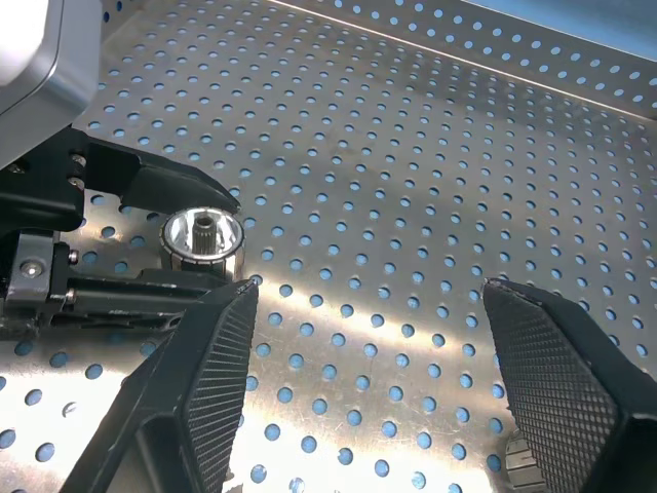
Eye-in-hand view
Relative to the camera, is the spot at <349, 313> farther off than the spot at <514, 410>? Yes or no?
yes
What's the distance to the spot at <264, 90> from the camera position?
That's 287 millimeters.
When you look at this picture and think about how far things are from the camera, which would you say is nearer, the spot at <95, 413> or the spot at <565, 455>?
The spot at <565, 455> sits closer.
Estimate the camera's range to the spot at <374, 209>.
245 millimeters.
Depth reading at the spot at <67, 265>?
Its depth is about 125 millimeters.
